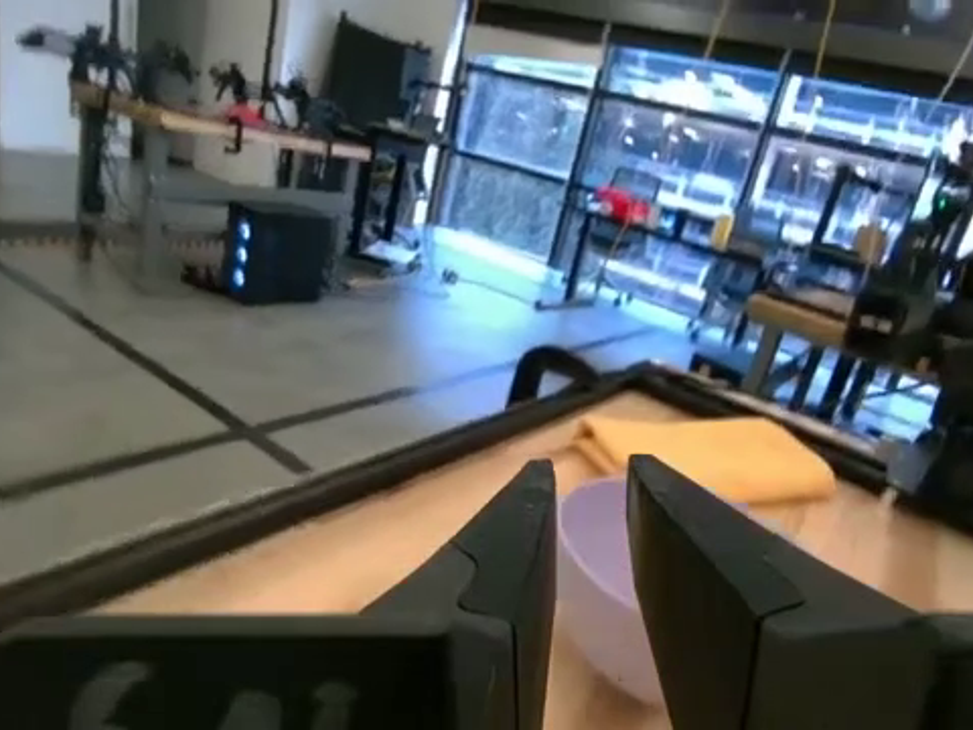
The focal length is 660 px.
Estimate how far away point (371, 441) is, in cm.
222.0
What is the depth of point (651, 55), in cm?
459.3
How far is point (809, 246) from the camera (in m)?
3.33
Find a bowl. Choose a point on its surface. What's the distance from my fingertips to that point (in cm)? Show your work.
Where the fingertips would meet: pixel (588, 487), depth ≈ 11.0 cm
Bowl: pixel (605, 629), depth ≈ 30.6 cm
Ahead = object depth − fingertip depth = 30.6 − 11.0 = 19.6 cm
Right of the fingertips ≈ 2.6 cm
Down from the fingertips ≈ 10.1 cm
Total distance = √(ahead² + right² + down²) = √(19.6² + 2.6² + 10.1²) = 22.2 cm
